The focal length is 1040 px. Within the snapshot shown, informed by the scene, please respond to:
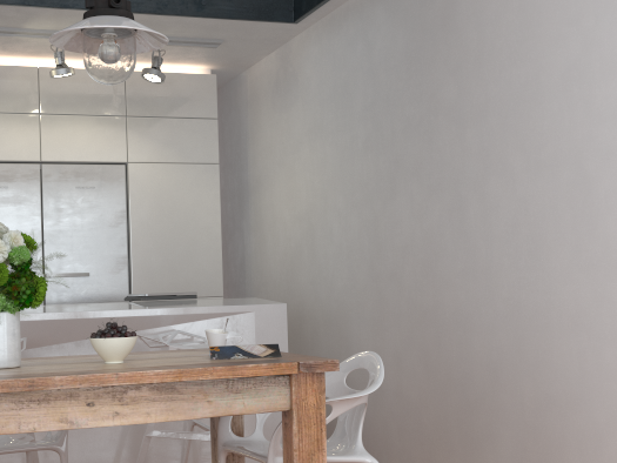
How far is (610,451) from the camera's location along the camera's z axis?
11.9 ft

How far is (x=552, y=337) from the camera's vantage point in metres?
3.95

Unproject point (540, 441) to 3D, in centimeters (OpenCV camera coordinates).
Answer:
(90, 82, 404)

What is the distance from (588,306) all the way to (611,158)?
539 mm

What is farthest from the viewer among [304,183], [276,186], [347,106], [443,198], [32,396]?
[276,186]

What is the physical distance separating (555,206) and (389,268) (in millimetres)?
1468

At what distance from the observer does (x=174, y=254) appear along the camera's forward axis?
703cm

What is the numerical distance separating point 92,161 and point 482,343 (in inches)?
134

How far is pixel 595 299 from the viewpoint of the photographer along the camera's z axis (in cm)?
371

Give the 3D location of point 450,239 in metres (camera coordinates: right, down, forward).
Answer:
(0.64, 0.04, 4.69)

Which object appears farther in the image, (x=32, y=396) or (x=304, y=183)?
(x=304, y=183)

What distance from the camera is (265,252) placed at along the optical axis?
709 centimetres

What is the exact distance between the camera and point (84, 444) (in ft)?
16.2

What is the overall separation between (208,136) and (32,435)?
3030mm

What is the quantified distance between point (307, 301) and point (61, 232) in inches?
67.2

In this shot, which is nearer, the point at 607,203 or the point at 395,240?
the point at 607,203

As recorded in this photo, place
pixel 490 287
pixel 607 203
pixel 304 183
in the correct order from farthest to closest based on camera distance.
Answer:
pixel 304 183 > pixel 490 287 > pixel 607 203

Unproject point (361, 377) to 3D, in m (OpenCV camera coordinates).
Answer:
(0.29, 0.79, 5.62)

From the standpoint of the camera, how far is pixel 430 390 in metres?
4.87

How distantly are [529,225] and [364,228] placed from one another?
1.56 metres

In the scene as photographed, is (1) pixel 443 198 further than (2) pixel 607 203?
Yes

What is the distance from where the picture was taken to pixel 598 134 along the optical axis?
12.1ft

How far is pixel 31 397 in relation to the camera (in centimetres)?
273
